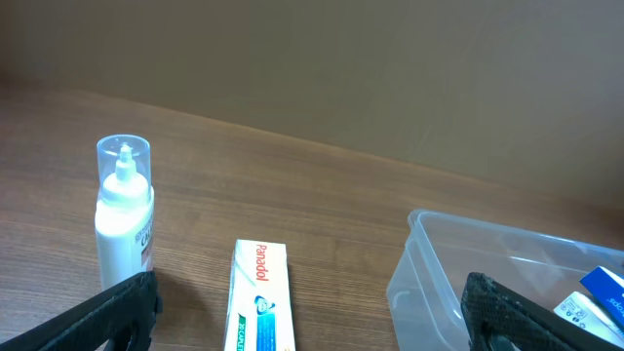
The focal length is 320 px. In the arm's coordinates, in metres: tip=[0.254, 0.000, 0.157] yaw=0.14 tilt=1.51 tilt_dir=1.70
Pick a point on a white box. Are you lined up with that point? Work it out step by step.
White box: pixel (258, 325)
Spot straight below the gripper: below the image
Error right in the image ≈ -0.005 m
Error up in the image ≈ 0.085 m
Image right, in the arm's axes = (cos(yaw), sin(yaw)) = (cos(0.14), sin(0.14)) = (0.990, 0.140)
Image up, in the arm's axes = (-sin(yaw), cos(yaw)) = (-0.140, 0.990)
Move = error right × image right + error up × image up = -0.005 × (0.990, 0.140) + 0.085 × (-0.140, 0.990) = (-0.017, 0.083) m
Target = tip + move = (0.254, 0.000) + (-0.017, 0.083) = (0.237, 0.083) m
Distance to move = √((-0.017)² + 0.083²) = 0.085 m
Lined up (within 0.02 m)? 0.085 ≥ 0.02, so no
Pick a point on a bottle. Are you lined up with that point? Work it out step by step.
Bottle: pixel (124, 208)
Spot straight below the gripper: below the image
Error right in the image ≈ -0.106 m
Error up in the image ≈ 0.096 m
Image right, in the arm's axes = (cos(yaw), sin(yaw)) = (cos(0.14), sin(0.14)) = (0.990, 0.140)
Image up, in the arm's axes = (-sin(yaw), cos(yaw)) = (-0.140, 0.990)
Move = error right × image right + error up × image up = -0.106 × (0.990, 0.140) + 0.096 × (-0.140, 0.990) = (-0.118, 0.080) m
Target = tip + move = (0.254, 0.000) + (-0.118, 0.080) = (0.136, 0.080) m
Distance to move = √((-0.118)² + 0.080²) = 0.143 m
Lined up (within 0.02 m)? 0.143 ≥ 0.02, so no
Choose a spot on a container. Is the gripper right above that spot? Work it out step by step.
Container: pixel (538, 262)
Spot straight below the gripper: below the image
Error right in the image ≈ 0.269 m
Error up in the image ≈ 0.177 m
Image right, in the arm's axes = (cos(yaw), sin(yaw)) = (cos(0.14), sin(0.14)) = (0.990, 0.140)
Image up, in the arm's axes = (-sin(yaw), cos(yaw)) = (-0.140, 0.990)
Move = error right × image right + error up × image up = 0.269 × (0.990, 0.140) + 0.177 × (-0.140, 0.990) = (0.242, 0.213) m
Target = tip + move = (0.254, 0.000) + (0.242, 0.213) = (0.496, 0.213) m
Distance to move = √(0.242² + 0.213²) = 0.322 m
Lined up (within 0.02 m)? 0.322 ≥ 0.02, so no
